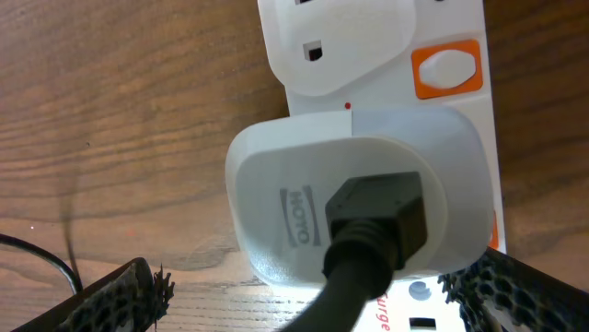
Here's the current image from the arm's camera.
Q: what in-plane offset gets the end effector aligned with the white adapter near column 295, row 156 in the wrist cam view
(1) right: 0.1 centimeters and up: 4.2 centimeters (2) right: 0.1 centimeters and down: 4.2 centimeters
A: (1) right: 0.1 centimeters and up: 4.2 centimeters
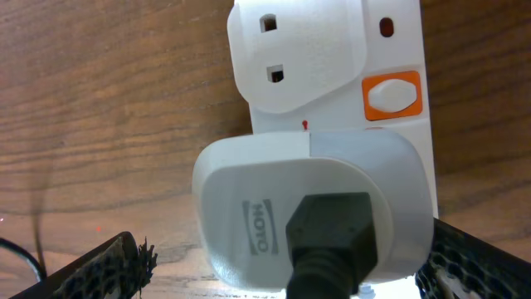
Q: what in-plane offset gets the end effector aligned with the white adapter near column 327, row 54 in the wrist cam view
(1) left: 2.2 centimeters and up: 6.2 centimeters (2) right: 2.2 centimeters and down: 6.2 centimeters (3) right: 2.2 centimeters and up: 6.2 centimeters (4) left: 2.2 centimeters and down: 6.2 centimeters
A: (3) right: 2.2 centimeters and up: 6.2 centimeters
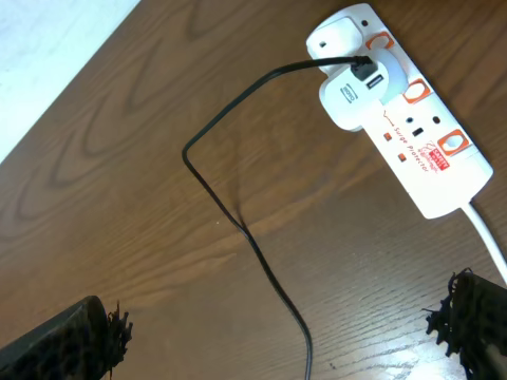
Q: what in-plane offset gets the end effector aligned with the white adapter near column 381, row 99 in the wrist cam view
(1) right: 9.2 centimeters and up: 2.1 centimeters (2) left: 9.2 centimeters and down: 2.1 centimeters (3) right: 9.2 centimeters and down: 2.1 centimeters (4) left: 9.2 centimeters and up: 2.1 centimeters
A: (1) right: 9.2 centimeters and up: 2.1 centimeters
